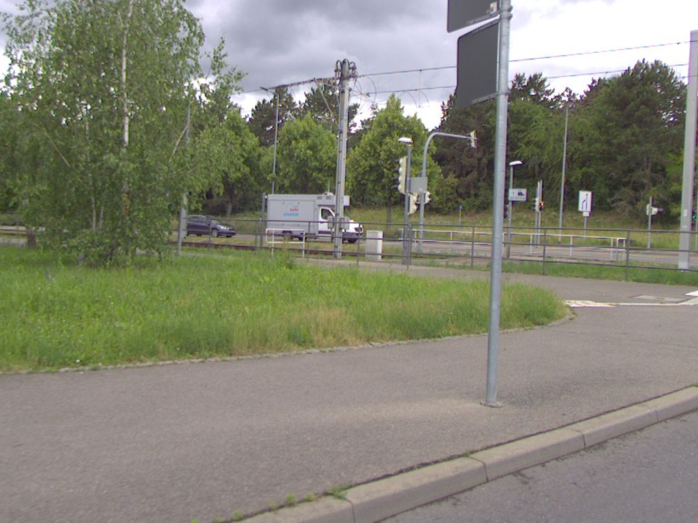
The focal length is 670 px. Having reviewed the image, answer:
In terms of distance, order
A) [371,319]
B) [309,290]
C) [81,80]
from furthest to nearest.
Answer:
[81,80] → [309,290] → [371,319]

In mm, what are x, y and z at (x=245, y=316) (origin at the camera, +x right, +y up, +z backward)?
(-1253, -627, -7952)

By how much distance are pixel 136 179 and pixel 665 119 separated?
2450 inches

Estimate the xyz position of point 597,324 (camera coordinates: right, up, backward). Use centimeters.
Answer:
(340, -82, -977)

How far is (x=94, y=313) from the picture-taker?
7.63 m

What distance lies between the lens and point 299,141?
53.5 metres

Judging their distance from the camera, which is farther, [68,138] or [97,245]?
[68,138]

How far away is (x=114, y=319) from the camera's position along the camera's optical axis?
7.43m

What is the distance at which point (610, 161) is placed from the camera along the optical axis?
67909 millimetres

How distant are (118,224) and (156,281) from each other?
8.34 ft

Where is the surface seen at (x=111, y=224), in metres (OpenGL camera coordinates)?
(-4.20, 0.63, -11.46)

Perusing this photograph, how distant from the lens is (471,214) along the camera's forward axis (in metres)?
71.5

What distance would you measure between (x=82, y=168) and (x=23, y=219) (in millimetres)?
1570

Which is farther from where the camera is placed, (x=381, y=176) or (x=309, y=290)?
(x=381, y=176)

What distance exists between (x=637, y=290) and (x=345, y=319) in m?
9.68

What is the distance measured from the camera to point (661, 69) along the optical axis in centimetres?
6540

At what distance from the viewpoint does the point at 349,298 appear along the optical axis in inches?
390

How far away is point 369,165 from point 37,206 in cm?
3883

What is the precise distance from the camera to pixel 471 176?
72141 mm

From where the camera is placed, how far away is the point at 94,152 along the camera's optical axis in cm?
1135

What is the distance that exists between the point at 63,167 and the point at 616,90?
63.5m

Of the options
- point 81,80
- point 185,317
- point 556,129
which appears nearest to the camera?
point 185,317

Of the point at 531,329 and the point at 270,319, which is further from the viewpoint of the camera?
the point at 531,329
